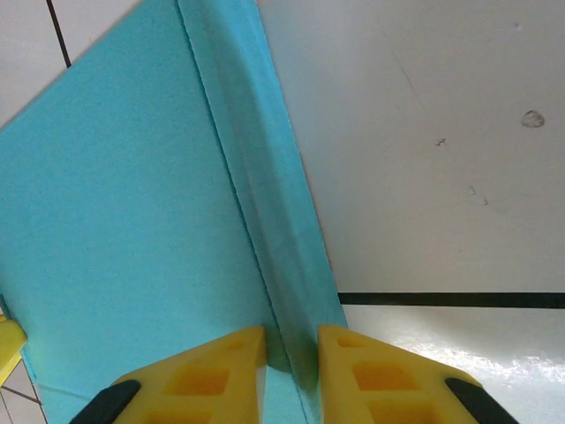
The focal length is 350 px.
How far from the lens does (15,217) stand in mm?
181

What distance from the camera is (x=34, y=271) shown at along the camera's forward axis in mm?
184

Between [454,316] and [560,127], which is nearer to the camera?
[560,127]

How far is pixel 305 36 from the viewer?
0.311ft

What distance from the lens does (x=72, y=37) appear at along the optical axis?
149 mm

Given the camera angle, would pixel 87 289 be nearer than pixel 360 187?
No

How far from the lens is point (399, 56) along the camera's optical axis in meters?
0.08

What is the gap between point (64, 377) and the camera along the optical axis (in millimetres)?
196

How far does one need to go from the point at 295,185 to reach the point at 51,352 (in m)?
0.19

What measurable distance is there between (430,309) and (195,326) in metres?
0.08

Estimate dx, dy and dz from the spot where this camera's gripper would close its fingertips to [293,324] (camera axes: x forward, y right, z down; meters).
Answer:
(0.003, 0.001, -0.004)

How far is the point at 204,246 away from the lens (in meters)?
0.11

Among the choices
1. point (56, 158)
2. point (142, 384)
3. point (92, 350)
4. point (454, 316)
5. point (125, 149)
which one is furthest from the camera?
point (92, 350)

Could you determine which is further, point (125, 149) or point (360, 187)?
point (125, 149)

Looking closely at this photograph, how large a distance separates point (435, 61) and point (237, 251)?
0.07m

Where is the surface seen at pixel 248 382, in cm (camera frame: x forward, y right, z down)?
(6.4, -0.6, 3.1)

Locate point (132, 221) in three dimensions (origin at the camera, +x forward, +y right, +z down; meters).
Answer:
(0.129, -0.056, 0.002)

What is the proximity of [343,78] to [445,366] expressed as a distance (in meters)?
0.07

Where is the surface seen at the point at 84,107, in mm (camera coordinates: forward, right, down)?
(130, -74, -41)

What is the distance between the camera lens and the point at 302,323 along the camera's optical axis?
9.7cm

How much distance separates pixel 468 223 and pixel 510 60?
37 millimetres

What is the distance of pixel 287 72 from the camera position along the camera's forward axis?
10.0 cm

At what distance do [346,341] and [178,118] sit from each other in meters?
0.08

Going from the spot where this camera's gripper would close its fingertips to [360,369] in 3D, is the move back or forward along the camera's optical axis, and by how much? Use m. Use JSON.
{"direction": "back", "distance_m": 0.024}

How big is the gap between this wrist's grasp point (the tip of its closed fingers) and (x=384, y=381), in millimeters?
29

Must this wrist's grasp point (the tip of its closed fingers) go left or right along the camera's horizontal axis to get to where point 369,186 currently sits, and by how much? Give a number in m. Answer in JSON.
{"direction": "right", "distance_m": 0.022}

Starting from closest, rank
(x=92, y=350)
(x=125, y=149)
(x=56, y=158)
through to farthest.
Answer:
1. (x=125, y=149)
2. (x=56, y=158)
3. (x=92, y=350)
